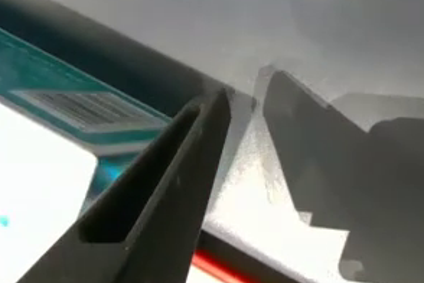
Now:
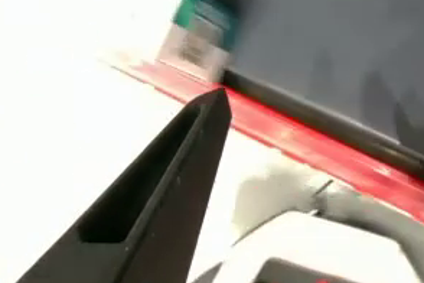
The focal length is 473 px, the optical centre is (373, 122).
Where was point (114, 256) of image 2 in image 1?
on the gripper
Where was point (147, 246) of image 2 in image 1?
on the gripper
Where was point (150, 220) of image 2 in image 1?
on the gripper
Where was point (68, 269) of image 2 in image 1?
on the gripper
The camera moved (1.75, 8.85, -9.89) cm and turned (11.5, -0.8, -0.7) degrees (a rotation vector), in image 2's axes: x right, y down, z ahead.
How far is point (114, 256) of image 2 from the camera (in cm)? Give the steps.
Match in image 1: it moves with the camera, so can't triangulate
Estimated depth ~ 7.3 cm
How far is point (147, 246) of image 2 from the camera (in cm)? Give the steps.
Match in image 1: it moves with the camera, so can't triangulate
Estimated depth ~ 7.8 cm
